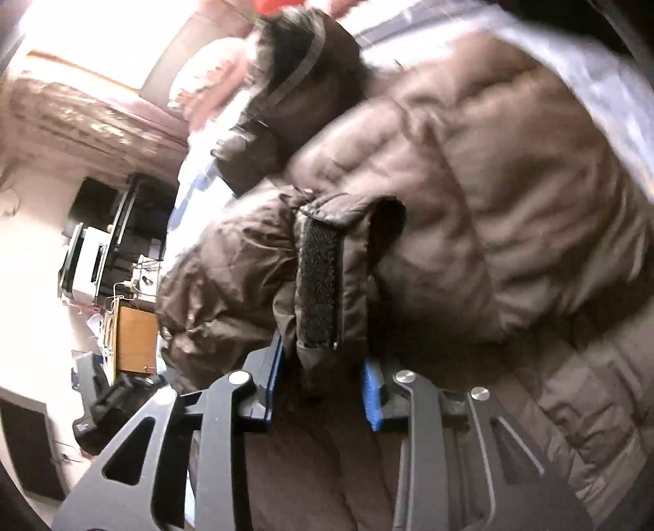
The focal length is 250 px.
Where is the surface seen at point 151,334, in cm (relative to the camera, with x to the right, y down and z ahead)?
(-97.2, 37.9, 114.2)

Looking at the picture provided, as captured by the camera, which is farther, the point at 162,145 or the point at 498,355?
the point at 162,145

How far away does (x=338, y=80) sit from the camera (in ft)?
0.842

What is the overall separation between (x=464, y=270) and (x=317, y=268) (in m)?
0.096

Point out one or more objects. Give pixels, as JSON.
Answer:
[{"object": "hood", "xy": [294, 82]}, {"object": "wooden box", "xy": [135, 339]}]

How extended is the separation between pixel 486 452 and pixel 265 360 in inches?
3.28

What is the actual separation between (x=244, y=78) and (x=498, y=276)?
1.073m

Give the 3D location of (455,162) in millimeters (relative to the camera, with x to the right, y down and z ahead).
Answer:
(85, -67, 136)

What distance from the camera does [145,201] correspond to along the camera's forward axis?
1.400 m

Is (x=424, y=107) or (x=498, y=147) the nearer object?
(x=498, y=147)

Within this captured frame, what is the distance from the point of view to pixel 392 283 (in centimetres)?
16.1

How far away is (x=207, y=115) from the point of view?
860 mm

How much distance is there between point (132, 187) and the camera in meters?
1.285

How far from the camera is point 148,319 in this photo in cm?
115.3

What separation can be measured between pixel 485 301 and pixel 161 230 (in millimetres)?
2082

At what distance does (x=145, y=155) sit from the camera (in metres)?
1.167

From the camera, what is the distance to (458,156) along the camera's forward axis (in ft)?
0.440

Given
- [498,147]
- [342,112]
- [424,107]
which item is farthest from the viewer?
[342,112]
